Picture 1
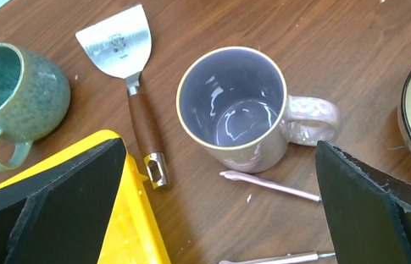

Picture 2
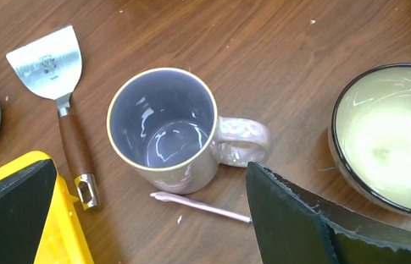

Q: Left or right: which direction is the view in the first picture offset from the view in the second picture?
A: left
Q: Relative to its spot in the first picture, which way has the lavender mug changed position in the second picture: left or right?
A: left
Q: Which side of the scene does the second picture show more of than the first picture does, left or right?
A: right
